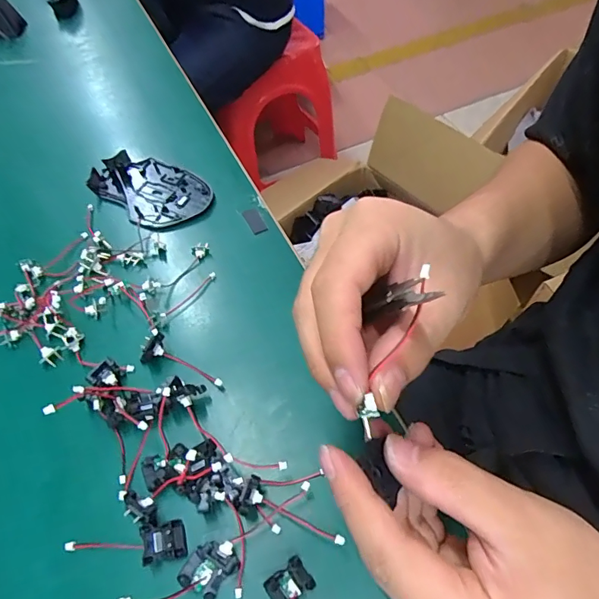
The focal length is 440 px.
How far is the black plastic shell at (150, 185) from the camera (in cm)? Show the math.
Endpoints: (89, 172), (206, 212)
True size ≈ 11.6 cm
Size in the image = sqrt((206 - 89)^2 + (212 - 172)^2) = 124 px
Depth = focal length * true size / size in the image = 440 * 11.6 / 124 = 41.2 cm
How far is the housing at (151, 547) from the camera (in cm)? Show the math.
Endpoints: (65, 551), (184, 527)
True size ≈ 6.9 cm
Size in the image = sqrt((184 - 65)^2 + (551 - 527)^2) = 121 px
Depth = focal length * true size / size in the image = 440 * 6.9 / 121 = 25.1 cm
